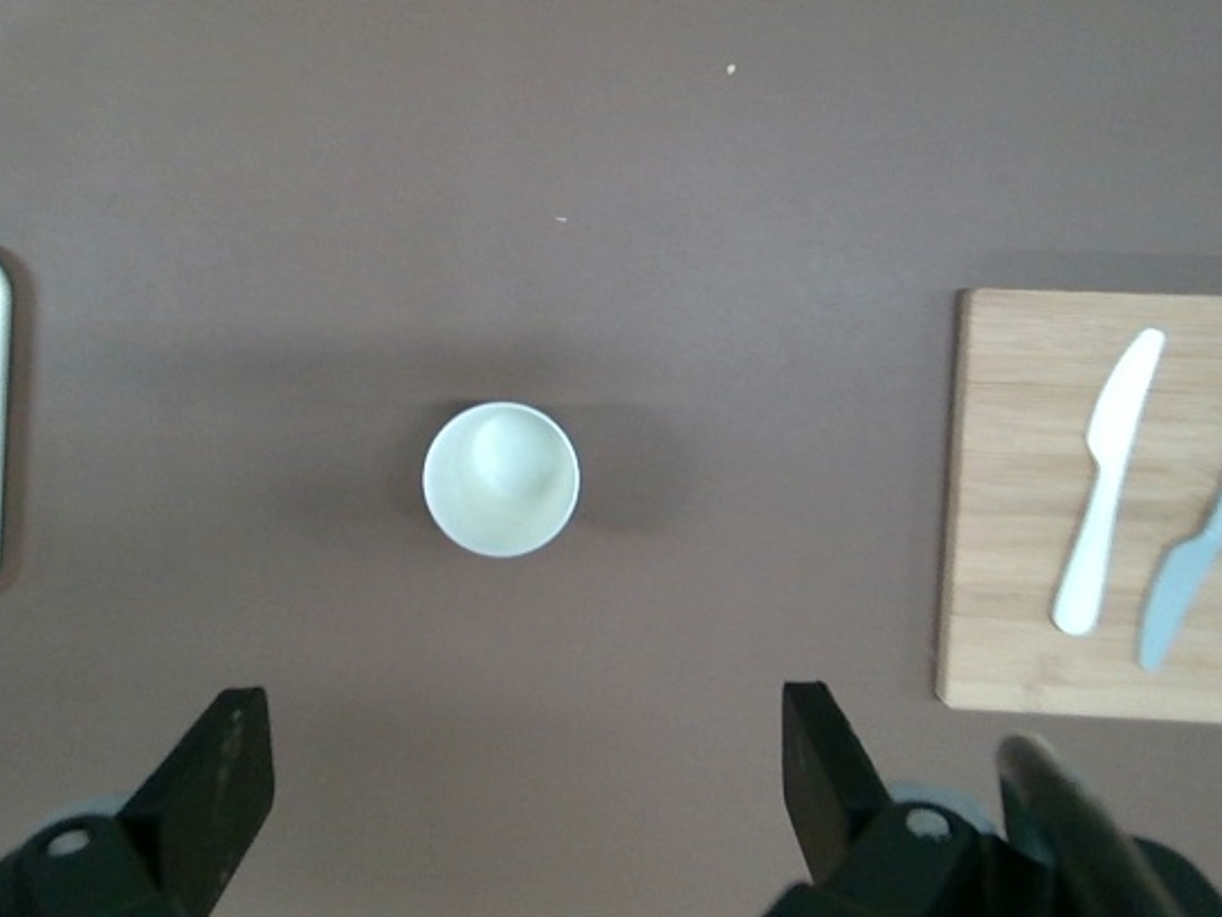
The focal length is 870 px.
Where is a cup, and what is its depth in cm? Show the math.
Position in the image: (499, 468)
Opposite edges: (423, 479), (578, 479)
Apparent size = 578 - 423 = 155 px
Actual size ~ 7.6 cm
Distance from the camera = focal length * actual size / apparent size = 870 * 7.6 / 155 = 42.7 cm
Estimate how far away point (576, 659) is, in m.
0.509
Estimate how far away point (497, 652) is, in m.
0.511
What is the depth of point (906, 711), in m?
0.501
